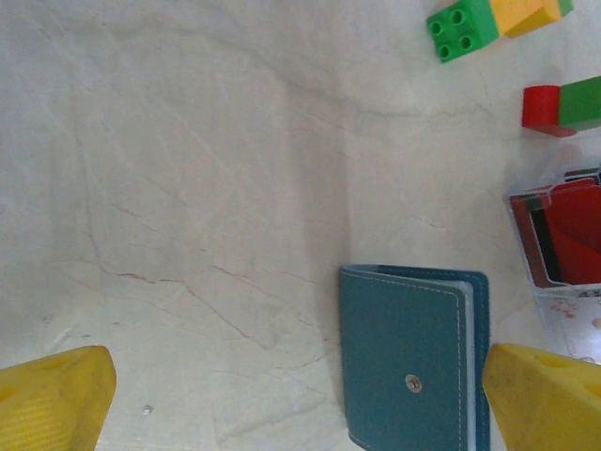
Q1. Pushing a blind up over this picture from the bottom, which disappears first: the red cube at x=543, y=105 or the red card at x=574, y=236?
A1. the red card

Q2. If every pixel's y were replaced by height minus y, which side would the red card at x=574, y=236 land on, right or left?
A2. right

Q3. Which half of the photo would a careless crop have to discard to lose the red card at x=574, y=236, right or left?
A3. right

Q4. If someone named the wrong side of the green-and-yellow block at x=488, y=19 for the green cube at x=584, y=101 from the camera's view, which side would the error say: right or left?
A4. left

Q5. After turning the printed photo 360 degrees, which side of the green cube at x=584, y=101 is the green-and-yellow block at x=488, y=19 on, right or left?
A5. left

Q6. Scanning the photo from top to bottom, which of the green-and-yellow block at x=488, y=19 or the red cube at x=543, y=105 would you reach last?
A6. the red cube

